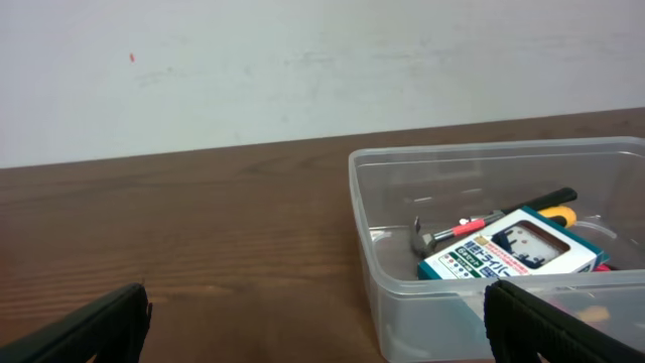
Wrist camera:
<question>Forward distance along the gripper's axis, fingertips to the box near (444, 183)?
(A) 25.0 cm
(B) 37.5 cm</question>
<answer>(A)</answer>
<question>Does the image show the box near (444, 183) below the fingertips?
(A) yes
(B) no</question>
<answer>(B)</answer>
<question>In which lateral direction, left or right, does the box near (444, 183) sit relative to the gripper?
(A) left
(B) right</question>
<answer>(B)</answer>
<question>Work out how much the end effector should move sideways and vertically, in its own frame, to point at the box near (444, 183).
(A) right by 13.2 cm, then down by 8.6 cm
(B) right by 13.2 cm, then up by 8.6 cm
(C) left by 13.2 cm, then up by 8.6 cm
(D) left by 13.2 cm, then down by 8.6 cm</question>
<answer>(A)</answer>
